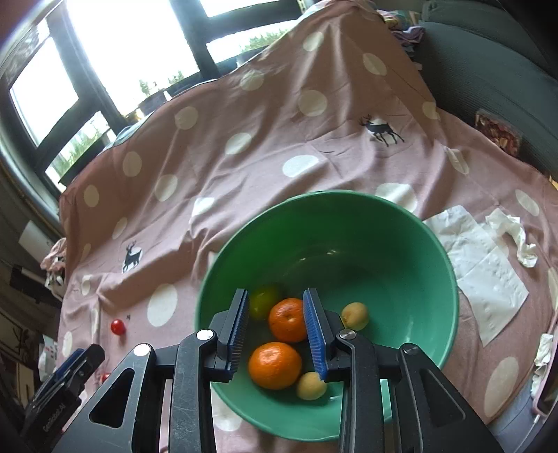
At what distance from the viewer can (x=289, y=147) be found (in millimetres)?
410

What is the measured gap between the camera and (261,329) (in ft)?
0.658

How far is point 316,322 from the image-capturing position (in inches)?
3.44

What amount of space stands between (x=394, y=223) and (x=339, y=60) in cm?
42.5

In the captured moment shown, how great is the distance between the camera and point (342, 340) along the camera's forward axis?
0.240 feet

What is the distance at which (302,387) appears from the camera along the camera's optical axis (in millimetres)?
145

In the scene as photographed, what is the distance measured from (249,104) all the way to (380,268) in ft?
1.523

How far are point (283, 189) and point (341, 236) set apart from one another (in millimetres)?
134

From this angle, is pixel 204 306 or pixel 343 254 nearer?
pixel 204 306

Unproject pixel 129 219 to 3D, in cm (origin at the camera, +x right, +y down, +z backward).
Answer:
(-38.8, -5.3, -46.5)

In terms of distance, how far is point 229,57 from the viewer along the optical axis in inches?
33.57

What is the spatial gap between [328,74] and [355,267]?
43.2cm

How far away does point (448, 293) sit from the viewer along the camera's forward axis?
10.7 cm

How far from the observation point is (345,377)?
6.5cm

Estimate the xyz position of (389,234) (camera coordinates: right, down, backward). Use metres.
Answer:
(0.100, -0.004, -0.176)

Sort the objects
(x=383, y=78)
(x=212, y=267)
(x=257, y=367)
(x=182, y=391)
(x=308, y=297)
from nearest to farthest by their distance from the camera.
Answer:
(x=182, y=391), (x=308, y=297), (x=257, y=367), (x=212, y=267), (x=383, y=78)

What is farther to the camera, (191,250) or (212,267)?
(191,250)
